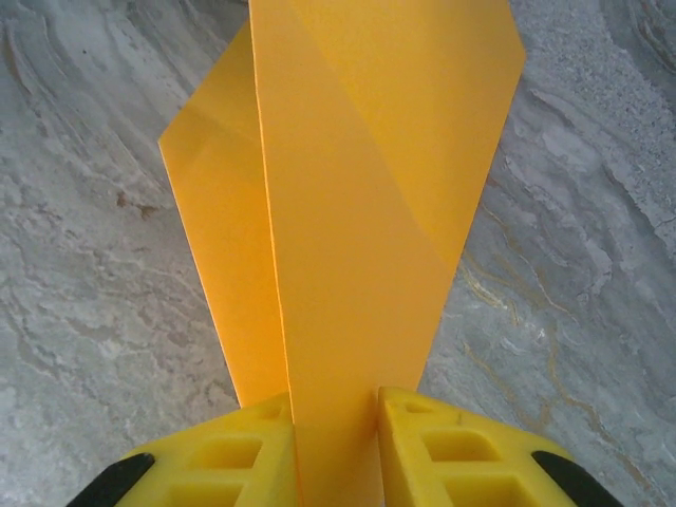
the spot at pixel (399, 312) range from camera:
107 mm
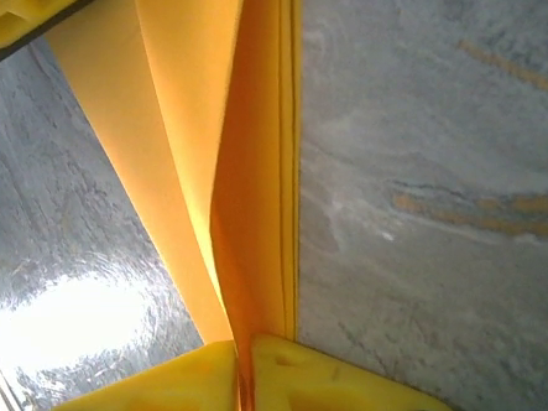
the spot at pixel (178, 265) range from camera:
112 mm
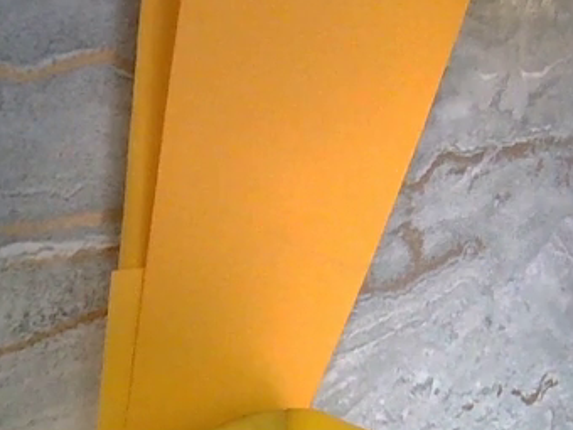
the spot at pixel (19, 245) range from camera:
71 mm
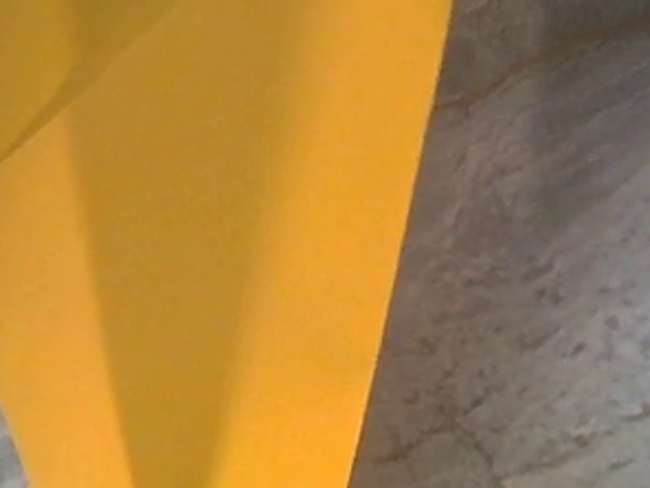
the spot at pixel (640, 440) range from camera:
106 mm
